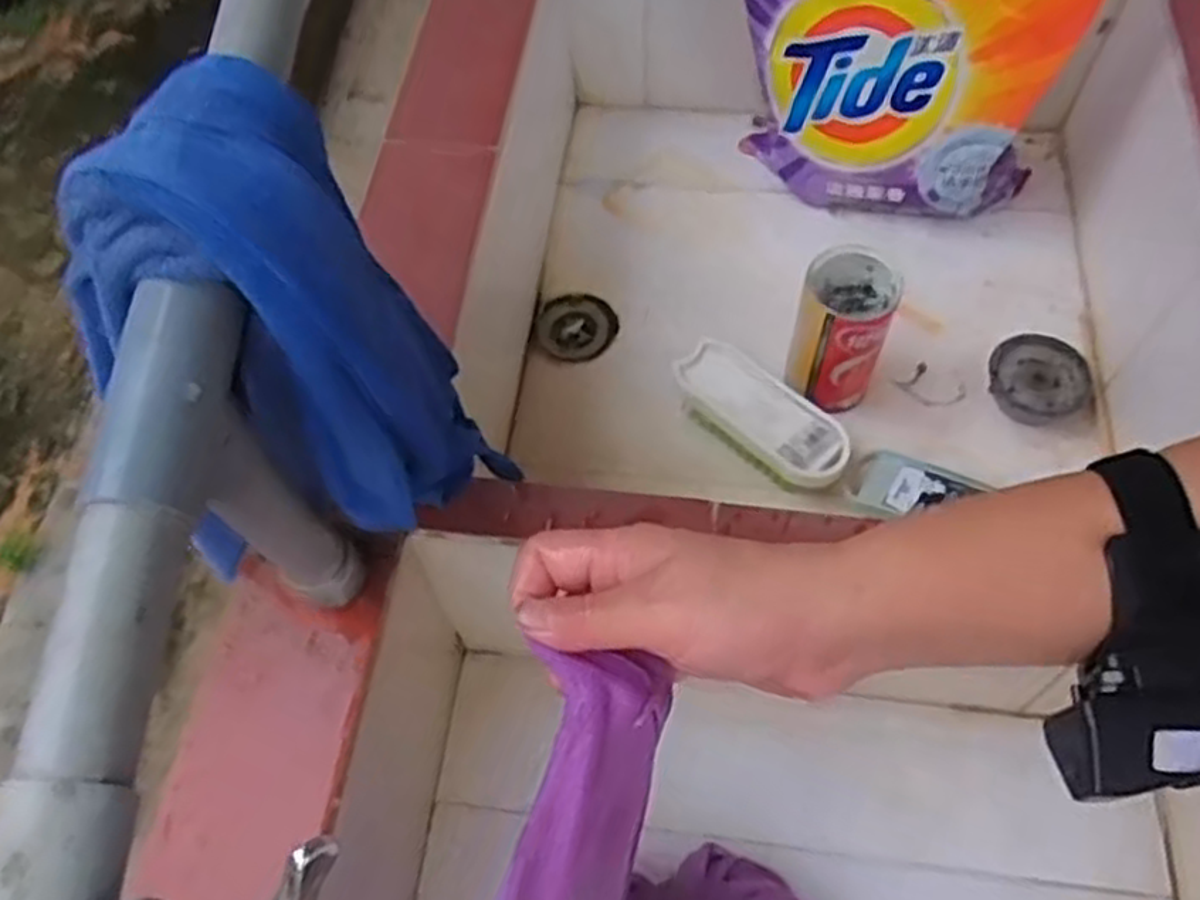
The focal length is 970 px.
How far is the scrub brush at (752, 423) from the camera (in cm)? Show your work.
Edge pixels: (681, 359), (842, 474)
Actual size parallel to the image plane ≈ 14.6 cm
Apparent size = sqrt((842 - 681)^2 + (474 - 359)^2) = 198 px
Distance = focal length * actual size / apparent size = 970 * 14.6 / 198 = 71.5 cm
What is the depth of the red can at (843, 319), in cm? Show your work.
Edge pixels: (869, 249), (812, 402)
Actual size parallel to the image plane ≈ 12.0 cm
Apparent size = sqrt((869 - 812)^2 + (402 - 249)^2) = 163 px
Distance = focal length * actual size / apparent size = 970 * 12.0 / 163 = 71.4 cm
